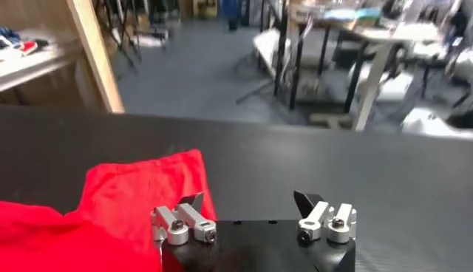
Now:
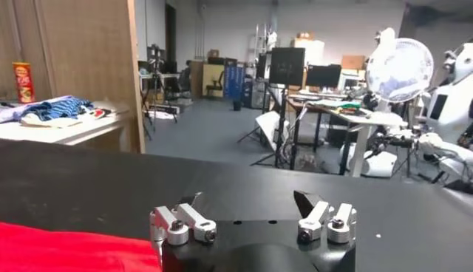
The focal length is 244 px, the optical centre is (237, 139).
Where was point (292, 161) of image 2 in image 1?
[293, 89]
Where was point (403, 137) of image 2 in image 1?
[435, 56]
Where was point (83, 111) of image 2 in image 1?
[3, 44]
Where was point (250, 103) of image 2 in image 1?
[247, 20]
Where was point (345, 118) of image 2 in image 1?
[360, 35]
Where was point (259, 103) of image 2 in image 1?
[257, 19]
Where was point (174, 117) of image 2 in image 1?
[161, 42]
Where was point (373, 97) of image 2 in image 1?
[395, 3]
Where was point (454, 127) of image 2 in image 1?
out of view
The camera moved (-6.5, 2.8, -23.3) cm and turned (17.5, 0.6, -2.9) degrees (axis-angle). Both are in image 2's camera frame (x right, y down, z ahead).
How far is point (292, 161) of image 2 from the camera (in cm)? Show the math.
In image 1: (293, 89)
Lens distortion: small
With the camera's turn undone = (293, 89) rotated by (-17.5, -0.6, 2.9) degrees = (290, 167)
Shift in y = 167 - 161 = 6 px, too small to triangulate
Depth by eye ≈ 232.0 cm
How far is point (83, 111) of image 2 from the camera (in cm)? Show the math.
In image 1: (3, 44)
Lens distortion: small
With the camera's turn undone = (3, 44) rotated by (-17.5, -0.6, 2.9) degrees = (18, 112)
Shift in x = 18 - 83 = -65 px
Pixels from centre = 18 - 237 = -219 px
Depth = (focal length · move right - pixels from centre · move ahead) / shift = (244 · (-6.5) - (-219) · (-23.3)) / (-65) = (-1586 - 5102.7) / (-65) = -6688.7 / (-65) = 102.9 cm
